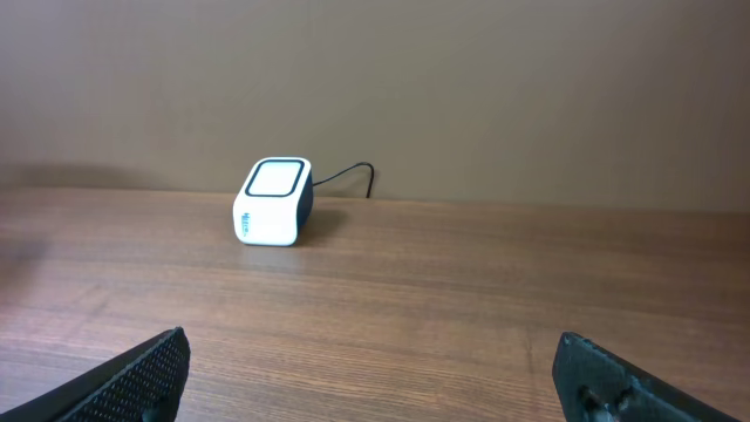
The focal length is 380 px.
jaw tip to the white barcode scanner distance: 41.8 centimetres
